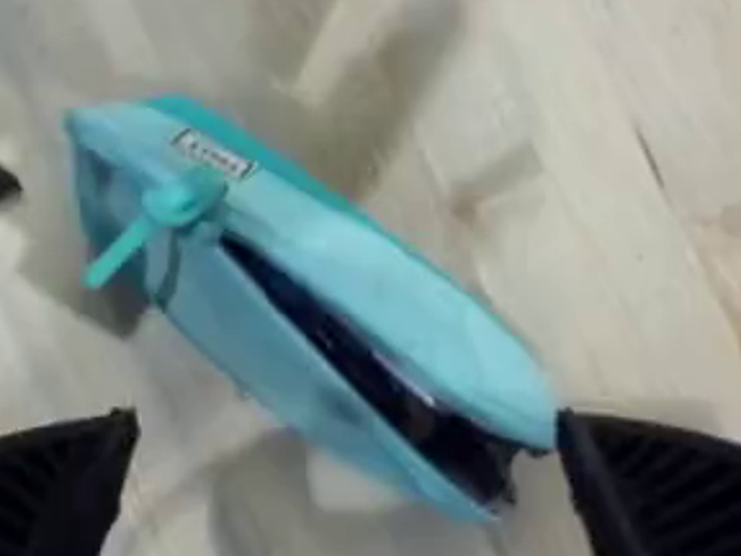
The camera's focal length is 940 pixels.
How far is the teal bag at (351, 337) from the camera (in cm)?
38.7
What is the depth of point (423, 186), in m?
0.426
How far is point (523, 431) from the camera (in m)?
0.351
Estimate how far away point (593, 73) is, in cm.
42.2
